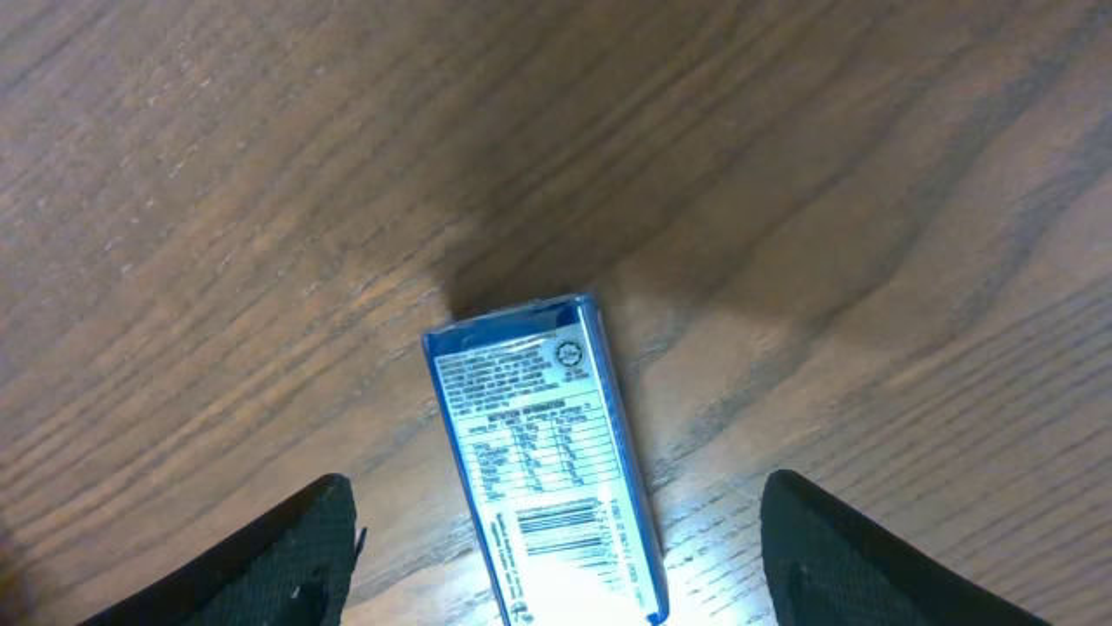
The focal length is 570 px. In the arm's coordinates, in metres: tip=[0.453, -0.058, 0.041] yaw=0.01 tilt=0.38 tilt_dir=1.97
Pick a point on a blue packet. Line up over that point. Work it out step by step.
Blue packet: at (518, 359)
Spot straight below the gripper: (569, 462)
Offset right in the image ≈ -0.011 m
Offset up in the image ≈ 0.023 m
Image right, in the arm's axes = (cos(yaw), sin(yaw)) = (cos(0.01), sin(0.01)) = (1.000, 0.010)
Image up, in the arm's axes = (-sin(yaw), cos(yaw)) = (-0.010, 1.000)
Move = offset right × image right + offset up × image up = -0.011 × (1.000, 0.010) + 0.023 × (-0.010, 1.000) = (-0.011, 0.023) m
New position = tip + move = (0.453, -0.058) + (-0.011, 0.023) = (0.442, -0.035) m
Distance to move = √((-0.011)² + 0.023²) = 0.025 m
Lined up before the move (within 0.02 m)? 0.025 ≥ 0.02, so no
